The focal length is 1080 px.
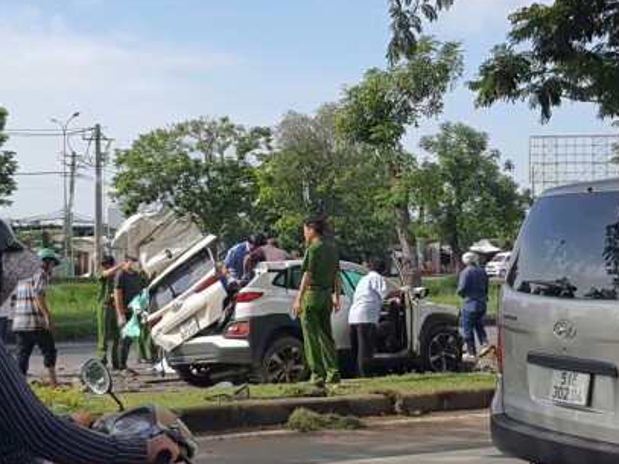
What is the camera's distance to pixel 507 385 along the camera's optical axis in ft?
19.8

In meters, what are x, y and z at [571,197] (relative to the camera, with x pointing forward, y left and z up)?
(5.82, -1.43, 0.19)

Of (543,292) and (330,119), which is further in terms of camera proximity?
(330,119)

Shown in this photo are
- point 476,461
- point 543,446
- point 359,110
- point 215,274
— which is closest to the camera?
point 543,446

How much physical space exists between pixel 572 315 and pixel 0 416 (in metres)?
3.33

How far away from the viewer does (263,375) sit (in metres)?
12.2

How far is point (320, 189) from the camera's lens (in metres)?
46.7

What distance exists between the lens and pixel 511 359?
5961 mm

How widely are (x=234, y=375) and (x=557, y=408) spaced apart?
7639 mm

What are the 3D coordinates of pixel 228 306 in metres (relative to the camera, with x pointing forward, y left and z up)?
(12.56, 0.94, -0.87)

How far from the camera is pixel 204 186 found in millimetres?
55528

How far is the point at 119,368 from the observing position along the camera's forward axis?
582 inches

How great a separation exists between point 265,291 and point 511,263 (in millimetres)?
6427

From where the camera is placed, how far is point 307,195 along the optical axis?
48.1 m

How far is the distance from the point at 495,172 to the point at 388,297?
3430 centimetres

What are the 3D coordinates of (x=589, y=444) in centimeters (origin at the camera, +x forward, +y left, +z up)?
(525, -137, -105)

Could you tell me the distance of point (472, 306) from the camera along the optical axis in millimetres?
14960

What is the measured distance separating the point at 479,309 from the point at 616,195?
954cm

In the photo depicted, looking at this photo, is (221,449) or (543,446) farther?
(221,449)

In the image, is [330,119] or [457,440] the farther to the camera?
[330,119]

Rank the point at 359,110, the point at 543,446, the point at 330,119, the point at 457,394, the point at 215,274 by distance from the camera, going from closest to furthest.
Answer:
the point at 543,446, the point at 457,394, the point at 215,274, the point at 359,110, the point at 330,119

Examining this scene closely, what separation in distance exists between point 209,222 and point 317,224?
43.9 metres

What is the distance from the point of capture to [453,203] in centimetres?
4724
